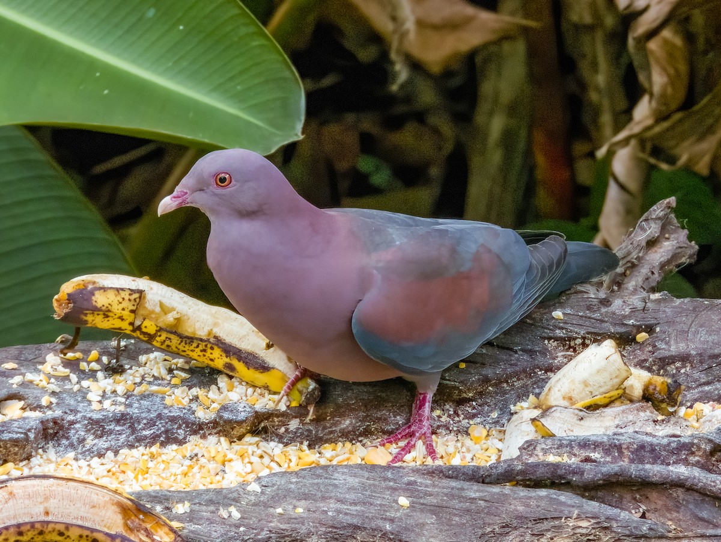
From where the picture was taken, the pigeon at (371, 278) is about 0.57 m away.
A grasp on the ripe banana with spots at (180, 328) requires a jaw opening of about 0.04 m.
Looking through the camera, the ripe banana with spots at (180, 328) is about 0.62 m away.
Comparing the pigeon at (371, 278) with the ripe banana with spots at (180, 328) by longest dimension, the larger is the pigeon.
